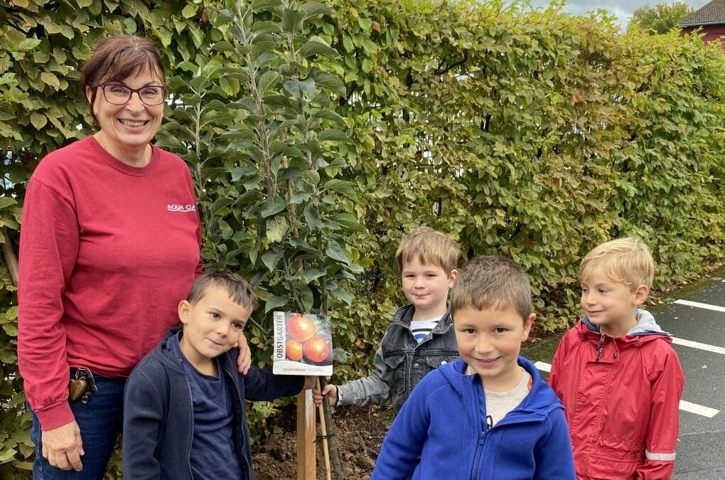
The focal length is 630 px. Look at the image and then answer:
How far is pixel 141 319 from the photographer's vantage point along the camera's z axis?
2.06 meters

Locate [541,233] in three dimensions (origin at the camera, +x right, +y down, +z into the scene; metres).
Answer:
(1.55, -0.06, 5.47)

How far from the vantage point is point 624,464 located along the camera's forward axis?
7.45ft

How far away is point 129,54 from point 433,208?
305 cm

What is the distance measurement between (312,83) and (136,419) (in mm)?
1369

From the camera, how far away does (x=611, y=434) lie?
7.56 ft

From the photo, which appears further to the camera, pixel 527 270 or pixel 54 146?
pixel 527 270

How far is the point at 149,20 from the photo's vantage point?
2662 millimetres

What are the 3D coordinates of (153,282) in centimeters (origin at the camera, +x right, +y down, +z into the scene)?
(-68, 14, 206)

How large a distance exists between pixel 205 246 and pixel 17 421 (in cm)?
104

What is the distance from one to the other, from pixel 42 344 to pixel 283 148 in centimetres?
110

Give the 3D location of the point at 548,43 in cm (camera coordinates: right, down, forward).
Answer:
(153, -162, 520)

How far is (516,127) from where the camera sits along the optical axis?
5.10m

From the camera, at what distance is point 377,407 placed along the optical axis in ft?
14.2

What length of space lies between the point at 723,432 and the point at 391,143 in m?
2.97

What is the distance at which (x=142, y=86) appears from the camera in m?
2.04

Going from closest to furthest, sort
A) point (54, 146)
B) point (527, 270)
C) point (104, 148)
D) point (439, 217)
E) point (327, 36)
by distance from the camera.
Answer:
1. point (104, 148)
2. point (54, 146)
3. point (327, 36)
4. point (439, 217)
5. point (527, 270)

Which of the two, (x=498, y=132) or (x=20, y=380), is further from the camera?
(x=498, y=132)

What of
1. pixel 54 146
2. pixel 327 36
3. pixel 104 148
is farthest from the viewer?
pixel 327 36

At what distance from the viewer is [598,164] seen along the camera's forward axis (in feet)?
20.6

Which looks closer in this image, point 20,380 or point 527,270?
point 20,380

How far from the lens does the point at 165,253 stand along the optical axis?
2074 mm

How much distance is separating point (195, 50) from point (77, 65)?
0.57 metres
